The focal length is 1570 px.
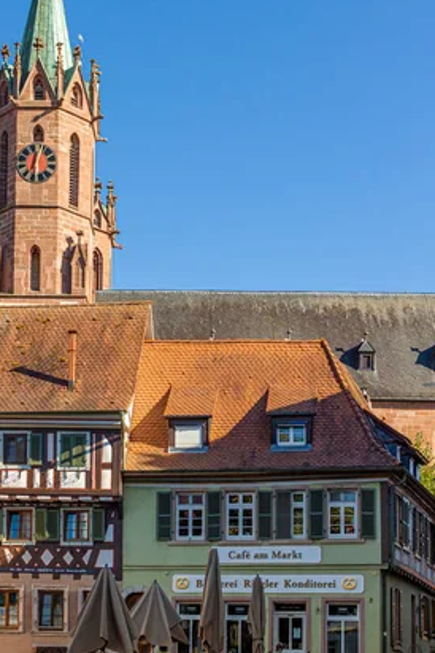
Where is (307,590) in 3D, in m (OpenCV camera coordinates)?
(2.25, 6.61, 39.50)

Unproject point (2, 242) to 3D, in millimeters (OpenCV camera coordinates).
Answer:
(-9244, -3615, 67576)

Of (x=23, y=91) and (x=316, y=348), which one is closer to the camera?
(x=316, y=348)

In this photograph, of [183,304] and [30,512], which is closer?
[30,512]

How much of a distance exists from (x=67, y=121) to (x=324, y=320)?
49.1 feet

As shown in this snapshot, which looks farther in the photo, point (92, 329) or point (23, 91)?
point (23, 91)

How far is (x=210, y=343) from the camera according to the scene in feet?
148

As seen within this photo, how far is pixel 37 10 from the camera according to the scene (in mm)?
71411

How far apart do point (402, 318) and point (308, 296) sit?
14.8 ft

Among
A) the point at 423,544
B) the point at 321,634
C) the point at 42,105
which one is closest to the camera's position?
the point at 321,634

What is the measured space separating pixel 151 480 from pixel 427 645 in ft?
38.3

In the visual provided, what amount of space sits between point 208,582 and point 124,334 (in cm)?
1464

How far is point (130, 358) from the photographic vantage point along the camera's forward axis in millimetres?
43579

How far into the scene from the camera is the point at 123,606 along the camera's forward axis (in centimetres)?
2592

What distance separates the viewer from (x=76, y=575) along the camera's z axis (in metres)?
41.0

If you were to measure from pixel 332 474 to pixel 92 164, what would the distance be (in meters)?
33.7

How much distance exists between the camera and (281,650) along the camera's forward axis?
39.1 meters

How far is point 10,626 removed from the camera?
40863mm

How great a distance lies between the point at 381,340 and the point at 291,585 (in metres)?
33.9

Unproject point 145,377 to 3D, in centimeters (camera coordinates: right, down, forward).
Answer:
(-202, 142, 4408)

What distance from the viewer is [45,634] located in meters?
40.6

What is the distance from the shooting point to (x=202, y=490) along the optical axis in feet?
134

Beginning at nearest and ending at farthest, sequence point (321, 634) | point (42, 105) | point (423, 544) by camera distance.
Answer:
1. point (321, 634)
2. point (423, 544)
3. point (42, 105)
